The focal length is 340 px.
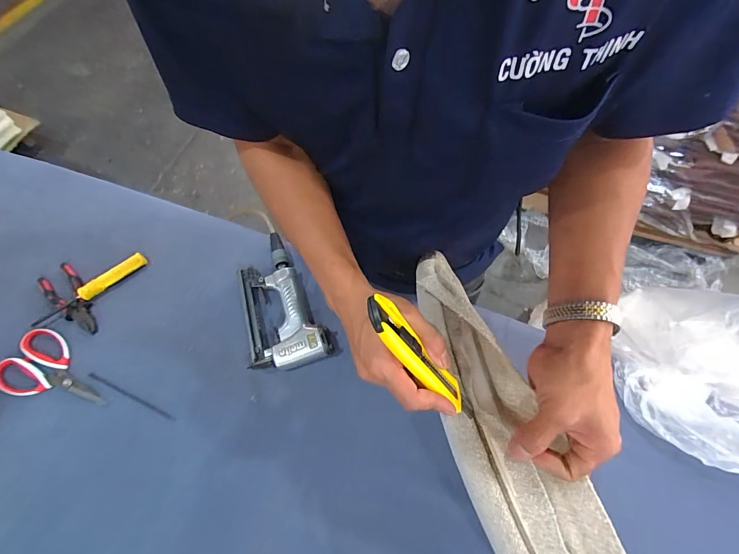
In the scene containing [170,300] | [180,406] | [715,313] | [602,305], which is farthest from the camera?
[715,313]

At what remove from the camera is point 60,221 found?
0.697 metres

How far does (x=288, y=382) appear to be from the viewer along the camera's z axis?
54.6cm

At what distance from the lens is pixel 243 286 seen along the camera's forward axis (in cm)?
59.5

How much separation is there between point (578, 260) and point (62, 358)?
0.744m

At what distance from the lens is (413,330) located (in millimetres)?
310

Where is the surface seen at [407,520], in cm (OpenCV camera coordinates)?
(5.4, 35.1, 48.5)

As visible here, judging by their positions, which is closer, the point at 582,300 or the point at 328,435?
the point at 582,300

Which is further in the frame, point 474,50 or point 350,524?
point 350,524

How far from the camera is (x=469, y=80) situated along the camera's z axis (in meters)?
0.207

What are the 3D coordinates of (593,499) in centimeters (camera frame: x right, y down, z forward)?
(19.1, 19.0, 28.7)

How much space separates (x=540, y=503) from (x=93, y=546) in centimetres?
58.7

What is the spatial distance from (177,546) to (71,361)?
1.092ft

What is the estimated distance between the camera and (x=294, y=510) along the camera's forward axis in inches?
18.87

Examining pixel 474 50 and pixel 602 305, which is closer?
pixel 474 50

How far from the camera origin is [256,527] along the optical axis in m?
0.468

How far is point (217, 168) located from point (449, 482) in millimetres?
1697

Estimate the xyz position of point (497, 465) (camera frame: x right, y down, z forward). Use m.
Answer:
(0.124, 0.183, 0.328)

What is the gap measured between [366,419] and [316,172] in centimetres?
37.7

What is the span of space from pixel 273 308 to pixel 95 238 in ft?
1.312

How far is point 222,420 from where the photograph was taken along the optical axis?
52.4cm

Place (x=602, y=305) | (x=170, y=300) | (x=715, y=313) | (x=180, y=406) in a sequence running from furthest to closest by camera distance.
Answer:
(x=715, y=313) → (x=170, y=300) → (x=180, y=406) → (x=602, y=305)

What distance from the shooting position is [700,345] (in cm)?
70.6
